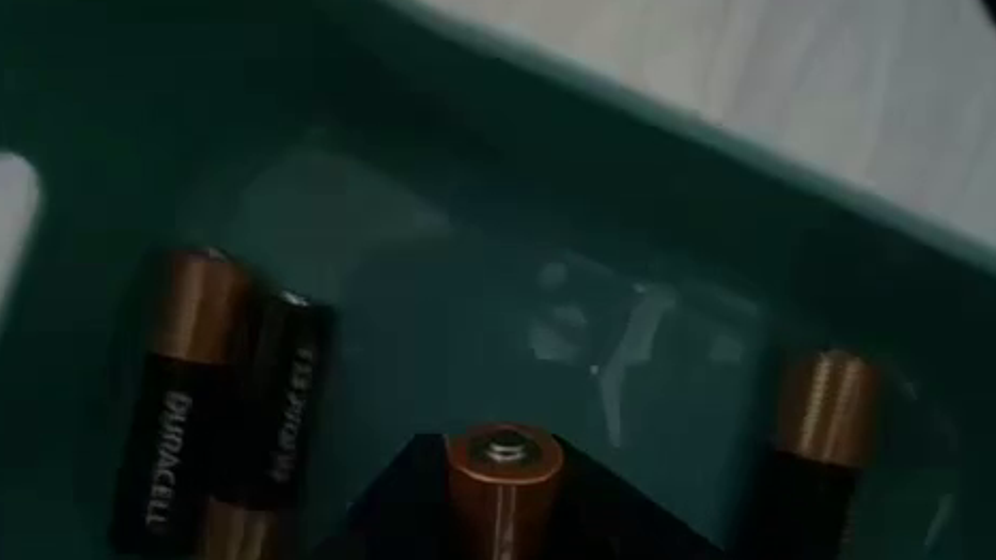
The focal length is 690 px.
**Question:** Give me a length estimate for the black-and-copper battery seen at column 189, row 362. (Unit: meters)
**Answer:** Somewhere around 0.047 meters.

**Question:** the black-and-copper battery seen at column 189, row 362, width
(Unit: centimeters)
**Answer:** About 1.3 centimeters across.

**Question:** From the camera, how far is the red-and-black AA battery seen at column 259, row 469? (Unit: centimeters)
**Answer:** Approximately 10.7 centimeters.

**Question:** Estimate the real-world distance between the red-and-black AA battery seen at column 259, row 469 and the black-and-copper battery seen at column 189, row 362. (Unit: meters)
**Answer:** It's about 0.020 meters.

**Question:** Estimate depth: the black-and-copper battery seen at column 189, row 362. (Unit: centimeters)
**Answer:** It's roughly 10.5 centimeters from the lens.

